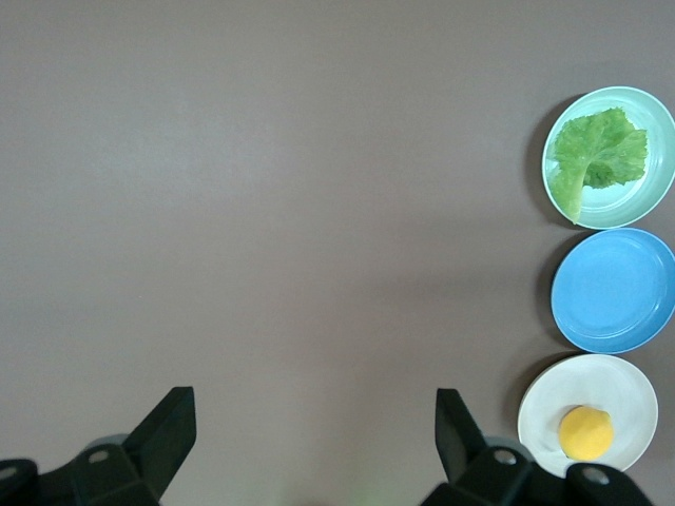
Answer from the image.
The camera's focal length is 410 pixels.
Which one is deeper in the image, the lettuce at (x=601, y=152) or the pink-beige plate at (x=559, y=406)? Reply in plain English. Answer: Out of the pink-beige plate at (x=559, y=406) and the lettuce at (x=601, y=152), the one further from the camera is the pink-beige plate.
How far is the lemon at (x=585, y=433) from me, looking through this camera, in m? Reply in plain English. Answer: The lemon at (x=585, y=433) is at a depth of 0.634 m.
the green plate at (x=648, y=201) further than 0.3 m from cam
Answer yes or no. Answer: Yes
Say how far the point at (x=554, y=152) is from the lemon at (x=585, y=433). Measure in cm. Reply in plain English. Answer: The Euclidean distance from the point at (x=554, y=152) to the lemon at (x=585, y=433) measures 43.7 cm.
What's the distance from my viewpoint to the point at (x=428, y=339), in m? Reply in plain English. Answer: From the viewpoint of this photo, the point at (x=428, y=339) is 0.646 m away.
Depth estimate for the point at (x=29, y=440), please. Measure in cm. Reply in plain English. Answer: The estimated depth of the point at (x=29, y=440) from the camera is 65.8 cm.
